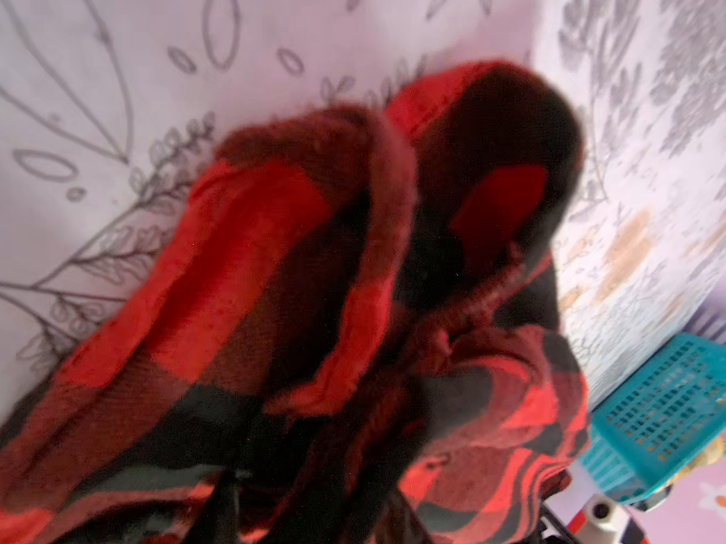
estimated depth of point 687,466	21.1 in
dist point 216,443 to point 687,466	26.4 in
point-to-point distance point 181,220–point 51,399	1.5 in
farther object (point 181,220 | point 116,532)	point 116,532
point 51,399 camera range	2.2 in
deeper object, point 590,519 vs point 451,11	point 590,519
